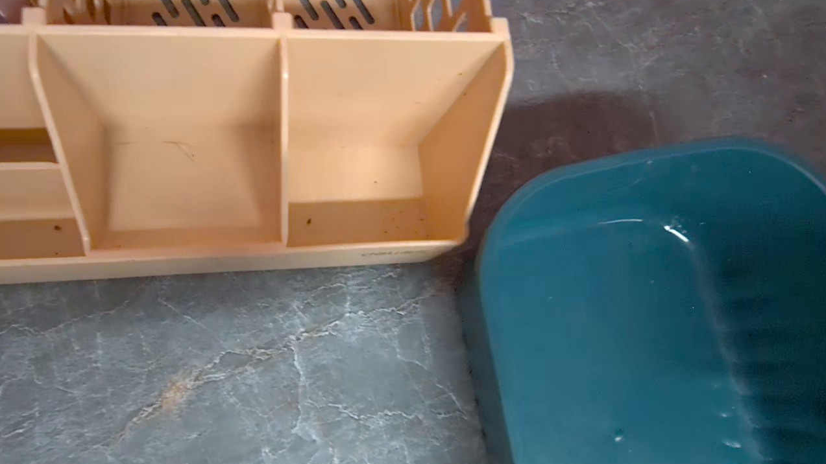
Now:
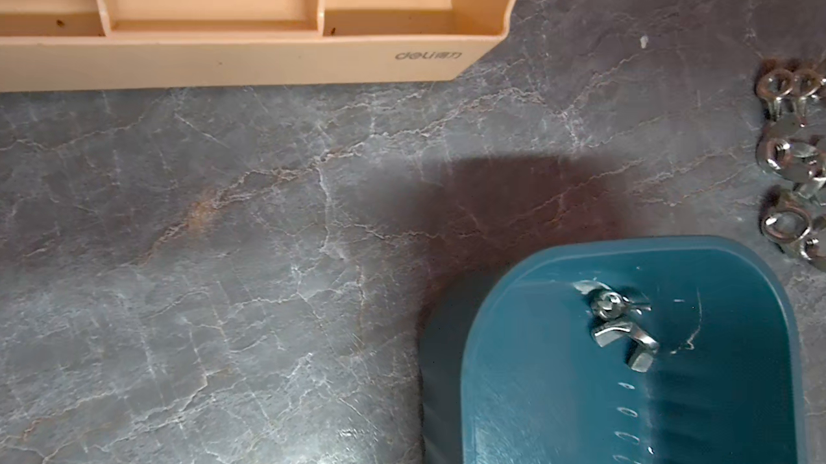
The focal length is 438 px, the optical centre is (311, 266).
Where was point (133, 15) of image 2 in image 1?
[119, 226]
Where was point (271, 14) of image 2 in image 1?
[242, 220]
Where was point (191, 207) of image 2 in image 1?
[166, 387]
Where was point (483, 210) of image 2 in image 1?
[463, 388]
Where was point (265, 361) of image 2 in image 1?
out of view
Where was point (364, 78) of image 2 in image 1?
[338, 264]
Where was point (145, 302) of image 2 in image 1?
out of view
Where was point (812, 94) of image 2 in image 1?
hidden
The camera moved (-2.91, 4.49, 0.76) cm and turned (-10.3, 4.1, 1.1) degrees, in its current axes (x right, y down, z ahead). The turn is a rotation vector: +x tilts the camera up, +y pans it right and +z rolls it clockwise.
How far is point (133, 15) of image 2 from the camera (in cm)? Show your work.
In image 1: (119, 226)
Lens distortion: small, but non-square pixels can throw off triangulation
Depth by eye ≈ 17.2 cm
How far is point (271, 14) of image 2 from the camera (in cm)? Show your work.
In image 1: (242, 220)
Lens distortion: small, but non-square pixels can throw off triangulation
Depth by eye ≈ 18.0 cm
